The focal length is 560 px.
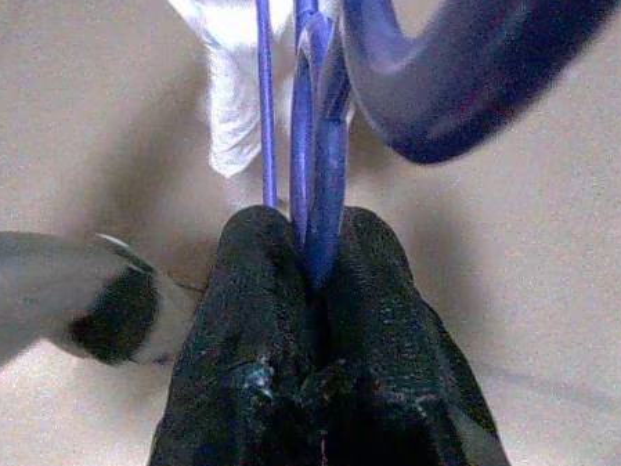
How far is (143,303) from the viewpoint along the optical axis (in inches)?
18.53

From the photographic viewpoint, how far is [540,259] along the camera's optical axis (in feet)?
2.493

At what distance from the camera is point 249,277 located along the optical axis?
0.070 metres

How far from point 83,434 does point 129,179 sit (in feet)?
1.245

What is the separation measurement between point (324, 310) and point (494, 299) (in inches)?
28.55

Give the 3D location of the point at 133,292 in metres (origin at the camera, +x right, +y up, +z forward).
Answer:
(-0.148, -0.050, 0.459)

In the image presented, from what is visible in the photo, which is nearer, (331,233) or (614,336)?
(331,233)

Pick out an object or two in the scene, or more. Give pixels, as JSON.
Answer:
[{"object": "purple hanger", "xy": [306, 165]}]

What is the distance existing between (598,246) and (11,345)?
27.23 inches

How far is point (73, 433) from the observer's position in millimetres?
791

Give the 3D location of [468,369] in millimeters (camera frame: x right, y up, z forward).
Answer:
(18, -16, 69)

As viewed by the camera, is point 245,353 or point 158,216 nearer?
point 245,353

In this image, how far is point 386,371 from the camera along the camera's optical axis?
6.1 centimetres

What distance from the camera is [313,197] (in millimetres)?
76

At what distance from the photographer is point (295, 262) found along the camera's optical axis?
2.97 inches

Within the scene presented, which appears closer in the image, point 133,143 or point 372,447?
point 372,447

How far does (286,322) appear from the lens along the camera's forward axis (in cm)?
6.5

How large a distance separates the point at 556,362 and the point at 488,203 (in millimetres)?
215
